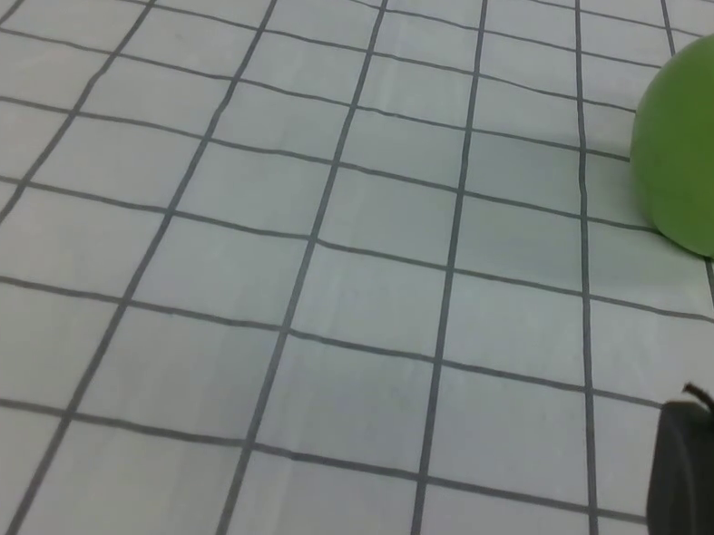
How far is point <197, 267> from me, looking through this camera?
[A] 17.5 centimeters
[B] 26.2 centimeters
[B]
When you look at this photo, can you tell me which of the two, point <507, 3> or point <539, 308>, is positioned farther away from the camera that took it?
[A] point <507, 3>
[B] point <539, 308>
[A]
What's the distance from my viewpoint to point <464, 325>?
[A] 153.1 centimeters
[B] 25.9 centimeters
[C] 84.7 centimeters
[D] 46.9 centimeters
[B]
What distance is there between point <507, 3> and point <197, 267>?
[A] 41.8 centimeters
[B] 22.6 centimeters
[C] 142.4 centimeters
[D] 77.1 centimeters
[B]
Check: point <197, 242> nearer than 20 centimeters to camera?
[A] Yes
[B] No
[B]
